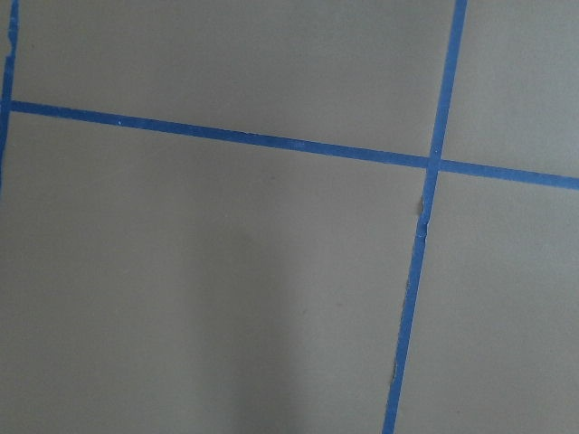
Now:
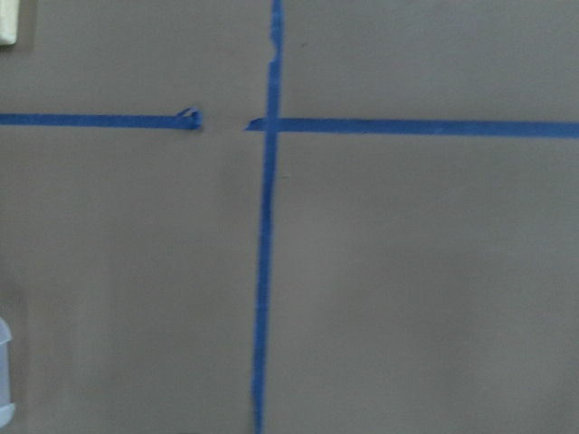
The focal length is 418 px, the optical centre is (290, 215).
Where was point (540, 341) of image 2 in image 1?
[176, 272]
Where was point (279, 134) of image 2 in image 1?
[10, 112]
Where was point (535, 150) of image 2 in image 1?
[181, 143]
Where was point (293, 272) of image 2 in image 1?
[16, 217]
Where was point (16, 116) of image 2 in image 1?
out of view
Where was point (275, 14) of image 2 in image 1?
[12, 19]
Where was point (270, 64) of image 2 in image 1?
[7, 58]
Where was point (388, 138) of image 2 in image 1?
[87, 125]
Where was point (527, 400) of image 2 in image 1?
[166, 312]
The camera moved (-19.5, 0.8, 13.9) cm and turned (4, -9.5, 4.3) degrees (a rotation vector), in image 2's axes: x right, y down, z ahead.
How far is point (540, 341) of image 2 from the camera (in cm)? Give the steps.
Match in image 1: (176, 272)
Lens distortion: small
With the camera's turn undone = (176, 272) rotated by (-4, 9.5, -4.3) degrees = (252, 306)
Disparity in x = 252 - 540 = -288 px
Pixels from centre = 252 - 290 = -38 px
Depth = (focal length * move right - pixels from centre * move ahead) / disparity = (418 * (-19.5) - (-38) * 13.9) / (-288) = (-8151 - (-528.2)) / (-288) = -7622.8 / (-288) = 26.5 cm
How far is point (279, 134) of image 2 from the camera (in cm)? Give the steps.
Match in image 1: (10, 112)
Lens distortion: small
With the camera's turn undone = (10, 112) rotated by (-4, 9.5, -4.3) degrees = (99, 167)
Disparity in x = 99 - 279 = -180 px
Pixels from centre = 99 - 290 = -191 px
Depth = (focal length * move right - pixels from centre * move ahead) / disparity = (418 * (-19.5) - (-191) * 13.9) / (-180) = (-8151 - (-2654.9)) / (-180) = -5496.1 / (-180) = 30.5 cm
